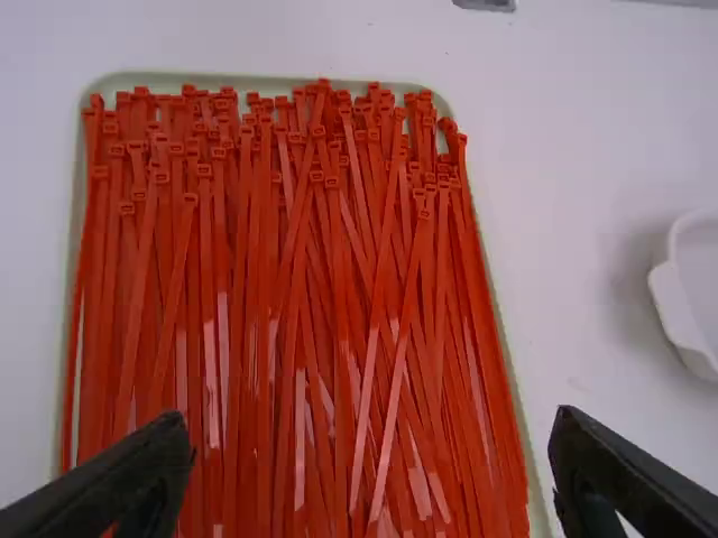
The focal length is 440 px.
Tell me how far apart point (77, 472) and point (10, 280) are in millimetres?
235

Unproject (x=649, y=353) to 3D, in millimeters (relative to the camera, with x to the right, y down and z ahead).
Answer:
(209, 60, 323)

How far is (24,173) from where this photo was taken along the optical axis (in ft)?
0.868

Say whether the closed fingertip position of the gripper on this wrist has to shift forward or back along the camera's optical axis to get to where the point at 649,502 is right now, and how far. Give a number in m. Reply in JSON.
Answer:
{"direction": "back", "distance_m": 0.033}

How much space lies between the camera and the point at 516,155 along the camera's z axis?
359 mm

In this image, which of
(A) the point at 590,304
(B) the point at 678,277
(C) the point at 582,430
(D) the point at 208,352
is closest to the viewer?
(C) the point at 582,430

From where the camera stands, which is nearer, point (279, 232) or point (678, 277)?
point (279, 232)

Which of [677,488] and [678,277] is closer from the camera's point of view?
[677,488]

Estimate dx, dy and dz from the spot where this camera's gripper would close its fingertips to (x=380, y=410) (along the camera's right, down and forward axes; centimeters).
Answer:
(0.7, 4.5, 15.8)

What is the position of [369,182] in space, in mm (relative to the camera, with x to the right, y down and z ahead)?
(1, -61, 296)

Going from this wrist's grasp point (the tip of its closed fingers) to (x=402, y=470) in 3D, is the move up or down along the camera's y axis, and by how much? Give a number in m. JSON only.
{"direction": "down", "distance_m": 0.076}

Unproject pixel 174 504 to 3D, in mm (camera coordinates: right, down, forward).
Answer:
(-39, 46, 86)

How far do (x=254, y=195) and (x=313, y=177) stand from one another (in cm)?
4.0

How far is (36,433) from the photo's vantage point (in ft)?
0.720

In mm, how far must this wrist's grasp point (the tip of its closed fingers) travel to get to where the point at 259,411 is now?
161

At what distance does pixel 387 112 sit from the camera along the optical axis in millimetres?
318

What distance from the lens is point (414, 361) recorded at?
267 mm

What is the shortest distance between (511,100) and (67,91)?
0.338m

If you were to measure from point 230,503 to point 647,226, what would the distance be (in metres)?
0.372

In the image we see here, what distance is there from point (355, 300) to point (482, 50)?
0.900ft

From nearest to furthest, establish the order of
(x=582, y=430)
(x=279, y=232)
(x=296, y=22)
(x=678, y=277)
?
(x=582, y=430), (x=279, y=232), (x=678, y=277), (x=296, y=22)

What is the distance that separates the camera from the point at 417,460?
250 millimetres

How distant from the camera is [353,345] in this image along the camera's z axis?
261mm

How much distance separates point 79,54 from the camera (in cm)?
30.0

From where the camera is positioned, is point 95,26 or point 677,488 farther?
point 95,26

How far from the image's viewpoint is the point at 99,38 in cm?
30.9

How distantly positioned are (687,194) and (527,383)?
247 millimetres
